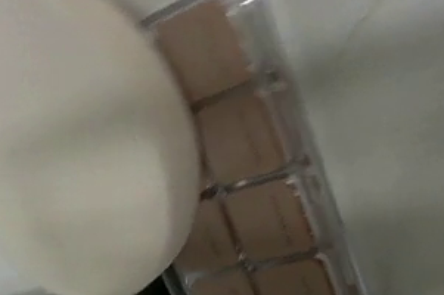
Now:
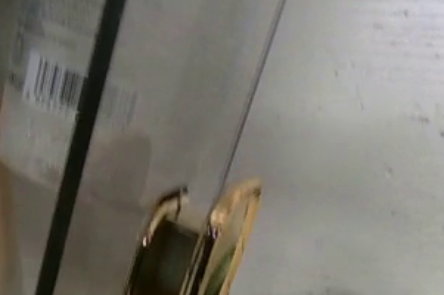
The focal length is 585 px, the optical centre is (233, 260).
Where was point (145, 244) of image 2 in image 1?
out of view
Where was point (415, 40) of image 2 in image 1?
out of view
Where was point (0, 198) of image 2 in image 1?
out of view
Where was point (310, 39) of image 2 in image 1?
out of view
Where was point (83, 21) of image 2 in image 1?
out of view
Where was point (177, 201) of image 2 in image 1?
out of view
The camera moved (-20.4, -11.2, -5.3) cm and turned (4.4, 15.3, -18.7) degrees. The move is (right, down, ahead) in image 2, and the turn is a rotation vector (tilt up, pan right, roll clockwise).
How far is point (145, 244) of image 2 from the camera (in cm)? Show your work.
Same point in image 1: out of view, so can't triangulate
Depth by eye: about 12.3 cm
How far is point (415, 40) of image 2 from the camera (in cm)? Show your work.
Same point in image 1: out of view, so can't triangulate
Depth by eye: about 19.0 cm
